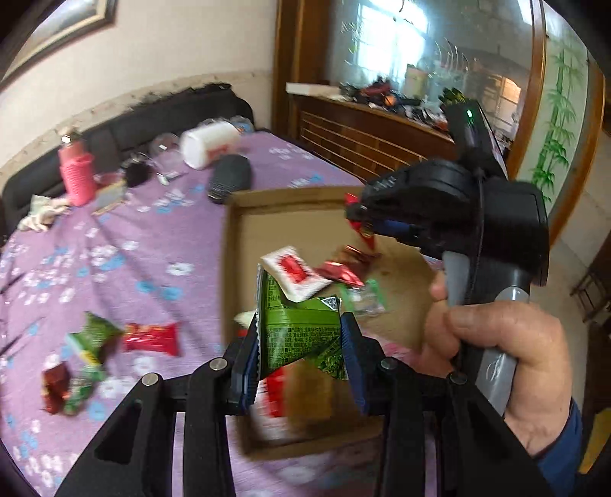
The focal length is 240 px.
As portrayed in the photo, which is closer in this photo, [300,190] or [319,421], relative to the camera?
[319,421]

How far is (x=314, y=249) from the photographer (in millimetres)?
288

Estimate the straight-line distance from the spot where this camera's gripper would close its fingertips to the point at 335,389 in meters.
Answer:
0.09

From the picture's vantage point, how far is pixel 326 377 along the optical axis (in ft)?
0.54

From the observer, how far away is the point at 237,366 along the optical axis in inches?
3.02

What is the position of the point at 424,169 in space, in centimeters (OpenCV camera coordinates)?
(6.1, -4.4, 10.2)

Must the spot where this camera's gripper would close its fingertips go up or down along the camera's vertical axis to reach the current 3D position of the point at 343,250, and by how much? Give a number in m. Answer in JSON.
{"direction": "up", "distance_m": 0.041}

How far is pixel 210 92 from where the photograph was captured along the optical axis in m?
1.15

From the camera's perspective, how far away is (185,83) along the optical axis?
1.11 meters

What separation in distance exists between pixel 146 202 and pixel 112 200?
0.10 m

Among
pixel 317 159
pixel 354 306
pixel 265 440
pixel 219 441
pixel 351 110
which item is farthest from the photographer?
pixel 351 110

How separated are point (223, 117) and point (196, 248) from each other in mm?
1346

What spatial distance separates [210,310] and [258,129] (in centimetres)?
150.3

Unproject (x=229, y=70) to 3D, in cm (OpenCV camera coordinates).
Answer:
(-53.6, -133.9, 122.4)

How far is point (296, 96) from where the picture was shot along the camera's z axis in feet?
3.90

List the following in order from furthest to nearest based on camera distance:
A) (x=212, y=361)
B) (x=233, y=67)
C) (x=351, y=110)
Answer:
1. (x=233, y=67)
2. (x=351, y=110)
3. (x=212, y=361)

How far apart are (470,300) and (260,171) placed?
0.42 m

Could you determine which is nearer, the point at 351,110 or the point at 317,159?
the point at 317,159

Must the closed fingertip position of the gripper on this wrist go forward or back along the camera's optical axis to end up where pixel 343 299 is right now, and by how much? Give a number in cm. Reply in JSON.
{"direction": "forward", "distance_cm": 8.4}

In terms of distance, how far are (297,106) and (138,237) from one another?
51.31 inches

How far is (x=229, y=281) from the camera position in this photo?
220 mm

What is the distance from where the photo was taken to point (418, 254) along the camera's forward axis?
0.29 metres

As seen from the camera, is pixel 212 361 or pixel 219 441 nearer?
pixel 219 441

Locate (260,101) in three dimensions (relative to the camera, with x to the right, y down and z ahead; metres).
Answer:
(-0.344, -1.225, 1.530)

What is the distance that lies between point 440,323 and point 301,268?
153mm

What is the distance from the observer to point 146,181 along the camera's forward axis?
1.338 ft

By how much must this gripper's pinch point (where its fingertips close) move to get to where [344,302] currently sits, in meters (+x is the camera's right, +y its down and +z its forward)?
(0.038, 0.008, 0.083)
